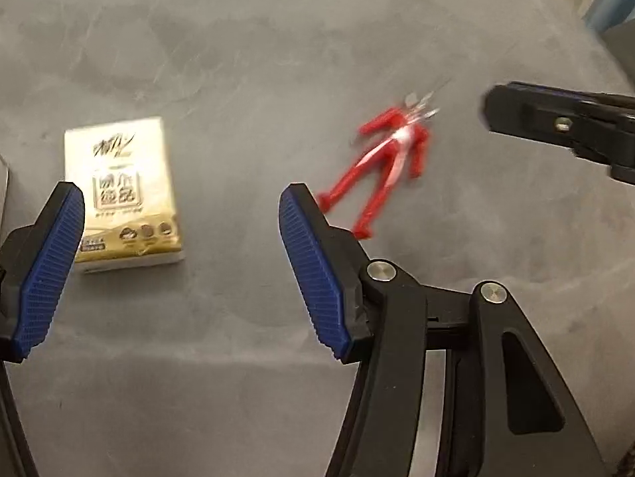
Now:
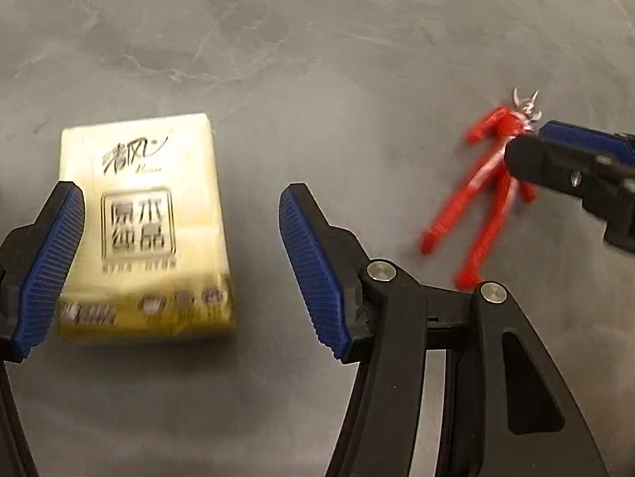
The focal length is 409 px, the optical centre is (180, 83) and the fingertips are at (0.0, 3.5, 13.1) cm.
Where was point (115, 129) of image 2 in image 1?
[99, 129]
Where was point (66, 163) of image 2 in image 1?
[68, 158]
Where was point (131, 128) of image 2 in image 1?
[110, 128]
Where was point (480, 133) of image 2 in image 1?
[373, 128]
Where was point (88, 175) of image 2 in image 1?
[84, 160]
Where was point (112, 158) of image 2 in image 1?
[99, 148]
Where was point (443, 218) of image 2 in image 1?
[333, 193]
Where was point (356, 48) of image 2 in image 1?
[275, 70]
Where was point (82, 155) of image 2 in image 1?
[78, 147]
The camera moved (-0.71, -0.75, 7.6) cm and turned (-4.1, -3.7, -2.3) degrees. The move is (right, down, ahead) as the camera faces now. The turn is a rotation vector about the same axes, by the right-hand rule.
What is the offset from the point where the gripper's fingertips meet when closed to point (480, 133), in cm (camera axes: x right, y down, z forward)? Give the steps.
Match in image 1: (373, 128)
Lens distortion: too large to triangulate
Estimated depth ~ 16.0 cm
Right of the camera ~ 14.7 cm
Down from the camera ~ 2.4 cm
From the fingertips = (right, down, depth) - fingertips = (14.7, 2.4, 16.0) - (0.0, 3.5, 13.1) = (14.7, -1.1, 2.9) cm
Between the fingers? no
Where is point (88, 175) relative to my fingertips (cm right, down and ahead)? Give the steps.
Match in image 1: (84, 160)
Lens distortion: small
Corrected for the turn = (84, 160) rotated by (4.1, 3.7, 2.3) degrees = (110, 126)
Parallax in y = 126 - 175 = -49 px
Pixels from centre = 126 - 83 = 43 px
Depth = (focal length * move down - pixels from centre * move ahead) / parallax = (409 * (-0.75) - 43 * 7.6) / (-49) = (-306.75 - 326.8) / (-49) = -633.55 / (-49) = 12.9 cm
Right of the camera = (x - centre x) * depth / focal length = (88 - 180) * 12.9 / 409 = -2.9 cm
Down from the camera = (y - centre y) * depth / focal length = (175 - 83) * 12.9 / 409 = 2.9 cm
From the fingertips = (right, down, depth) - fingertips = (-2.9, 2.9, 12.9) - (0.0, 3.5, 13.1) = (-2.9, -0.6, -0.2) cm
Between the fingers? maybe
